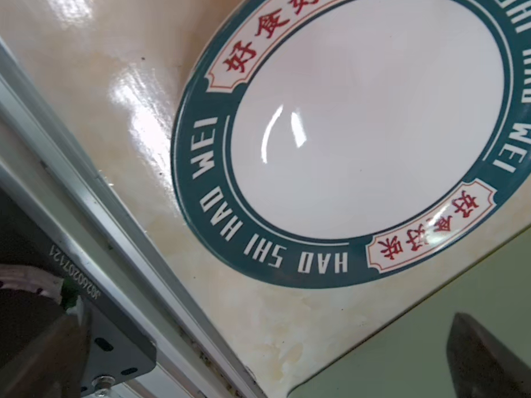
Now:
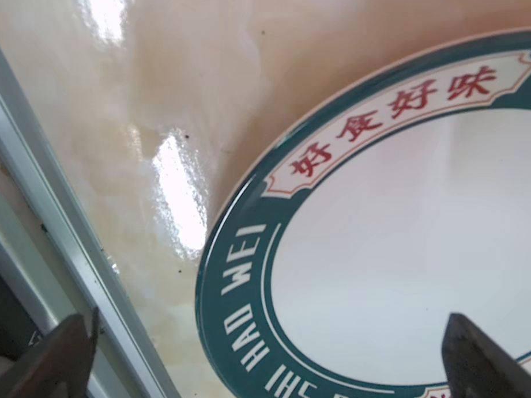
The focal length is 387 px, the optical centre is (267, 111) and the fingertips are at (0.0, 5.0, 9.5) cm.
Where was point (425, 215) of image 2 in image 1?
[342, 91]
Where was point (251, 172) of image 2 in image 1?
[192, 76]
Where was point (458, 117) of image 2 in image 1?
[348, 5]
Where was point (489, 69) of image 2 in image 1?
out of view
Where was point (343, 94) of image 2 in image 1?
out of view
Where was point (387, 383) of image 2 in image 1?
[342, 237]
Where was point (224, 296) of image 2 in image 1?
[196, 180]
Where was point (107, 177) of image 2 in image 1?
[87, 103]
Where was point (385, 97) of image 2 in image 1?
out of view
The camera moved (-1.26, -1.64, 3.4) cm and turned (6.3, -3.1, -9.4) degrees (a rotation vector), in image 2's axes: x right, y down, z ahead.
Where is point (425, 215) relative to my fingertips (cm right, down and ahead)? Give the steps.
In image 1: (342, 91)
Lens distortion: small, but non-square pixels can throw off triangulation
Depth ≈ 13.0 cm
Right of the camera ≈ 5.3 cm
Down from the camera ≈ 3.3 cm
Offset = (right, down, depth) − fingertips = (5.3, 3.3, 13.0) − (0.0, 5.0, 9.5) = (5.3, -1.7, 3.5) cm
Between the fingers? no
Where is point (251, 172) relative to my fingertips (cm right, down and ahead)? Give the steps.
In image 1: (192, 76)
Lens distortion: small, but non-square pixels can throw off triangulation
Depth ≈ 10.2 cm
Right of the camera = (x − centre x) × depth ÷ focal length = (251 − 267) × 10.2 ÷ 387 = -0.4 cm
Down from the camera = (y − centre y) × depth ÷ focal length = (172 − 111) × 10.2 ÷ 387 = 1.6 cm
Offset = (right, down, depth) − fingertips = (-0.4, 1.6, 10.2) − (0.0, 5.0, 9.5) = (-0.4, -3.4, 0.7) cm
Between the fingers? no
